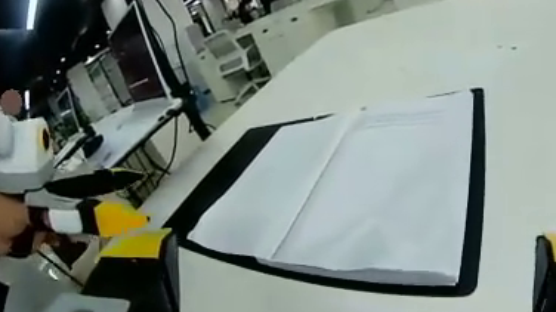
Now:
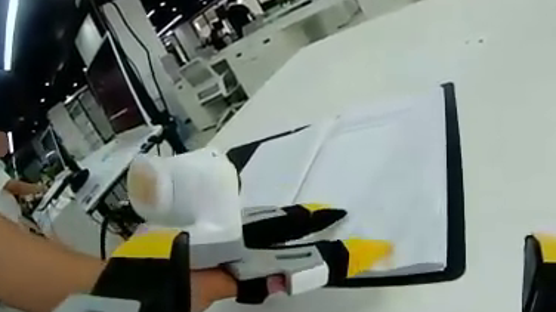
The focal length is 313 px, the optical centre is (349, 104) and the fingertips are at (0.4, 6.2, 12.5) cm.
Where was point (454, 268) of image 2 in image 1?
[466, 284]
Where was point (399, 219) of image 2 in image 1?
[418, 225]
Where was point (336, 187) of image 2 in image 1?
[356, 182]
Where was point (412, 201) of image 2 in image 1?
[431, 207]
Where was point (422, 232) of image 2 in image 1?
[438, 239]
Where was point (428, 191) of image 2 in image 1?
[448, 199]
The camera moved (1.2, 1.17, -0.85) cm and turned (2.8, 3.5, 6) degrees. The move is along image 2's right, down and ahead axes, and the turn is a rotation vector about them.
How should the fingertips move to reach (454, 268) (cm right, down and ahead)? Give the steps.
In image 1: (466, 284)
Lens distortion: too large to triangulate
Depth ~ 21.0 cm
Right of the camera ~ 8.2 cm
Down from the camera ~ 12.8 cm
Offset = (right, down, depth) - fingertips = (8.2, 12.8, 21.0) - (0.4, 6.2, 12.5) = (7.8, 6.6, 8.5) cm
Would closing now pinch that exact spot? no
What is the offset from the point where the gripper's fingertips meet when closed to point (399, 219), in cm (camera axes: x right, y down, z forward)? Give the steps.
In image 1: (418, 225)
Lens distortion: too large to triangulate
Depth ~ 27.1 cm
Right of the camera ~ 4.6 cm
Down from the camera ~ 10.6 cm
Offset = (right, down, depth) - fingertips = (4.6, 10.6, 27.1) - (0.4, 6.2, 12.5) = (4.2, 4.4, 14.6) cm
Would closing now pinch that exact spot? no
